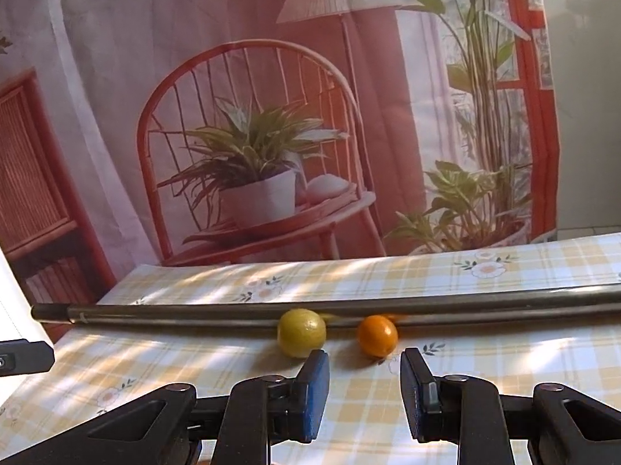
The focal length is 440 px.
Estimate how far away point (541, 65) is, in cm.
87.4
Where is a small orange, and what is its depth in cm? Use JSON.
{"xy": [377, 337], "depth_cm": 37.7}
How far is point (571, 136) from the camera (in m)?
1.262
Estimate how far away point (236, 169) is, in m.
0.740
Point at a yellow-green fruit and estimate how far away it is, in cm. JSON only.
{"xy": [300, 329], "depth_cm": 39.2}
